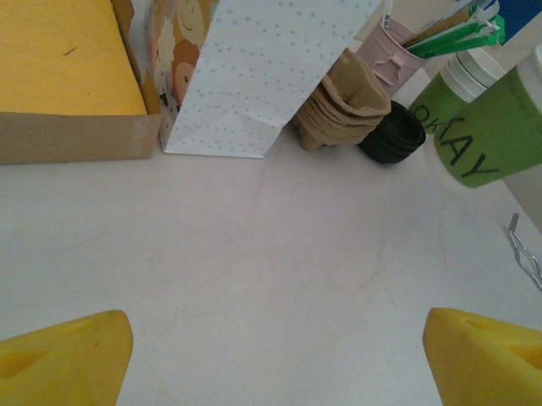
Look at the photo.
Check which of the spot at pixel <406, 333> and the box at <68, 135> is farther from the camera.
The spot at pixel <406, 333>
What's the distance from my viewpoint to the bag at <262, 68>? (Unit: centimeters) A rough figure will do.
27 centimeters
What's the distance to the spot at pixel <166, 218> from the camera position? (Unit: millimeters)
288 millimeters
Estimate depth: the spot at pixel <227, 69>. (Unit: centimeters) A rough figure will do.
26 centimeters
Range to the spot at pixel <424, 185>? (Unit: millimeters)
508 millimeters
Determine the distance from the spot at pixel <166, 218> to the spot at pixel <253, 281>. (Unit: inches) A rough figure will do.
4 inches
